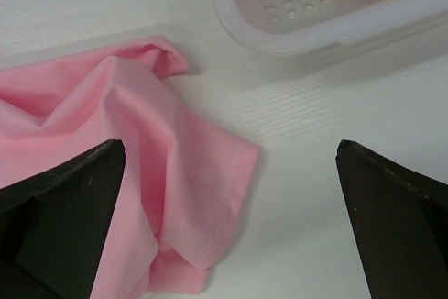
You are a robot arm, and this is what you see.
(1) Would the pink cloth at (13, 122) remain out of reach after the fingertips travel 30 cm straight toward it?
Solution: No.
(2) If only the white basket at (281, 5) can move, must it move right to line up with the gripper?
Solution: No.
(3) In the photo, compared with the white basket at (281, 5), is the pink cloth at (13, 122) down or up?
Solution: Down.
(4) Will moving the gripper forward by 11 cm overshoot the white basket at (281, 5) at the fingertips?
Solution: No.
